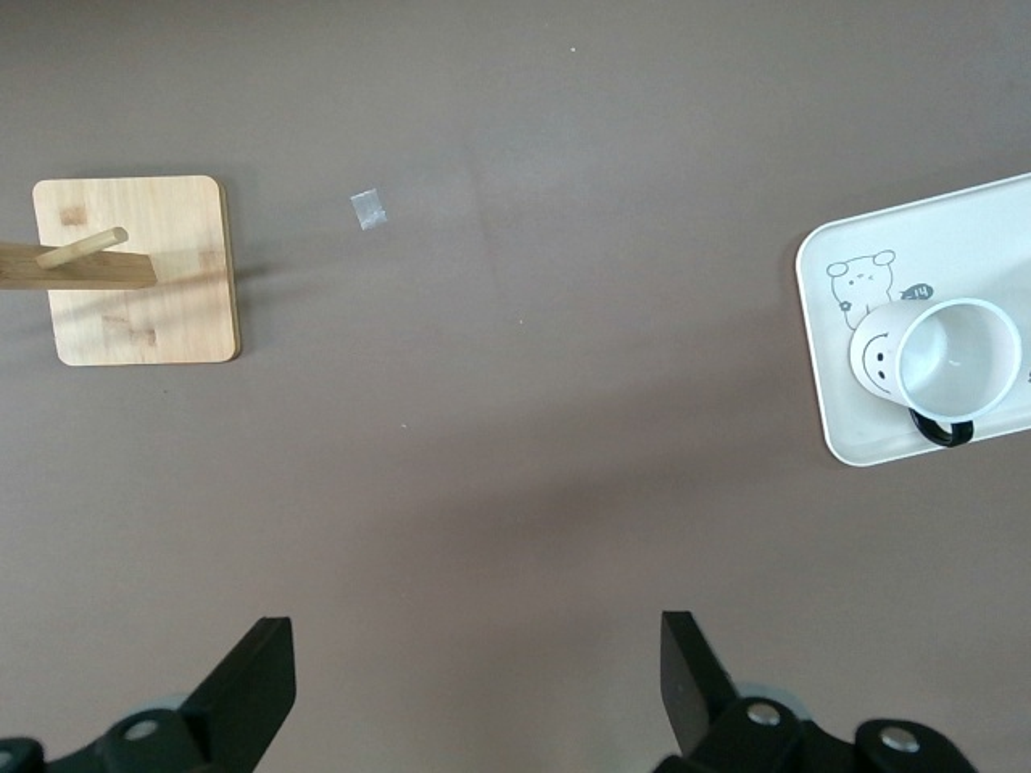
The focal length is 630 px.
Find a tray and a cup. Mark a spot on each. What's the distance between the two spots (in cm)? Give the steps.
Tray: at (954, 245), depth ~ 53.2 cm
Cup: at (939, 358), depth ~ 54.3 cm
Difference in the image plane ~ 9.7 cm
Depth difference = 54.3 - 53.2 = 1.1 cm
Distance = sqrt(difference in the image plane**2 + depth difference**2) = sqrt(9.7**2 + 1.1**2) = 9.8 cm
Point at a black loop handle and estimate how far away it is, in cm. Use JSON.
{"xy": [928, 427], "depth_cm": 51.8}
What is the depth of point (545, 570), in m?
0.59
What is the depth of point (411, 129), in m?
0.53
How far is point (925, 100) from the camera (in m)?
0.52
